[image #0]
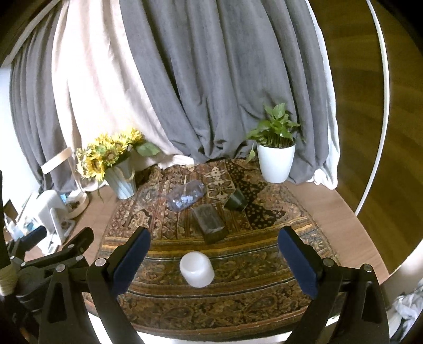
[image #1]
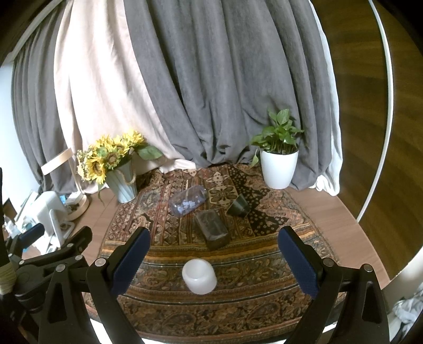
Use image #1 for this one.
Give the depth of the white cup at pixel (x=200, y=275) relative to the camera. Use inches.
10.8 inches or so.
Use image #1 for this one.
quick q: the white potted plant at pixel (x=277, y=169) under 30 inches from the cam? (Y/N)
Y
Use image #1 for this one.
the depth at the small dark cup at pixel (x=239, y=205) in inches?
About 17.8 inches from the camera.
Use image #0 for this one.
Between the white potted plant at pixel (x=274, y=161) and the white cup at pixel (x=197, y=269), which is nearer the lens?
The white cup is closer.
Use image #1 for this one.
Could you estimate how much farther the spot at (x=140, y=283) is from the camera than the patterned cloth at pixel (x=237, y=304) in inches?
It's 1.9 inches deeper.
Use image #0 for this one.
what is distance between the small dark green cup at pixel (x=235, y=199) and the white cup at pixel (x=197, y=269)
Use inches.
Around 9.1 inches.
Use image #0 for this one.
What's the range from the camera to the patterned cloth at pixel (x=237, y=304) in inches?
10.1 inches.
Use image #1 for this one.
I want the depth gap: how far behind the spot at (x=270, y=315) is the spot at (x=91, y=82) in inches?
8.3 inches.
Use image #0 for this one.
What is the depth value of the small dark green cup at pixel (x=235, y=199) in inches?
Its depth is about 18.1 inches.
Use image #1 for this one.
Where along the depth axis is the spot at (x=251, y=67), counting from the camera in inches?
The spot at (x=251, y=67) sits about 17.9 inches away.
